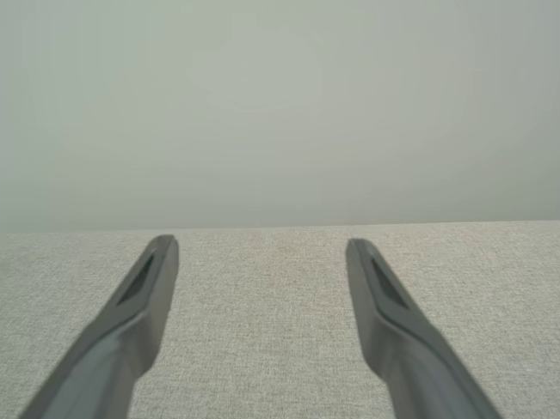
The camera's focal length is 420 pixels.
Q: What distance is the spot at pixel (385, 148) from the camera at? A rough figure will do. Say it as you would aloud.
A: six hundred forty-two millimetres
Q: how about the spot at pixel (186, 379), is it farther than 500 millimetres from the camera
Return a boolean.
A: false
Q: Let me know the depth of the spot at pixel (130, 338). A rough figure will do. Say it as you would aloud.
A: seventy-eight millimetres
